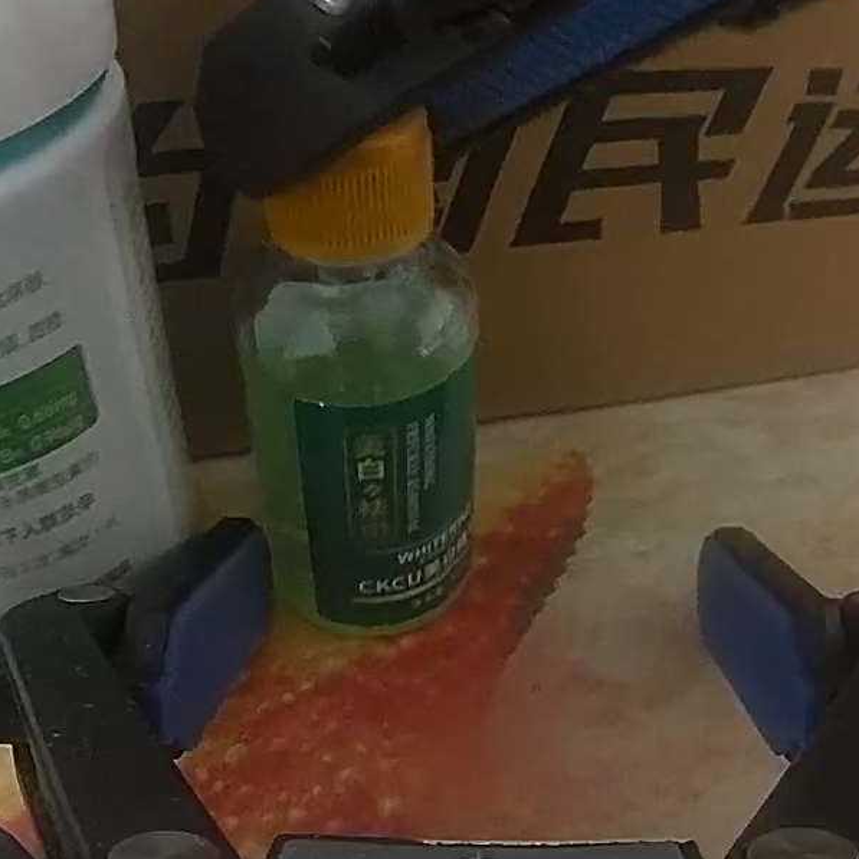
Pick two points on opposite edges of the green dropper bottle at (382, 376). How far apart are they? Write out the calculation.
Real size ≈ 2.9 cm
Edges: (243, 393), (476, 365)
Size in the image = √((476 − 243)² + (393 − 365)²) = 235 px
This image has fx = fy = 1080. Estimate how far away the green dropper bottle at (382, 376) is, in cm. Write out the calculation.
Depth = focal length × real size ÷ size in the image = 1080 × 2.9 ÷ 235 = 13.3 cm
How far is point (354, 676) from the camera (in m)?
0.150
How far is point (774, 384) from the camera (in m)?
0.207
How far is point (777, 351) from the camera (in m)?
0.202
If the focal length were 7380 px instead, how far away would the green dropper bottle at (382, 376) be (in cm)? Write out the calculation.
Depth = focal length × real size ÷ size in the image = 7380 × 2.9 ÷ 235 = 91.1 cm
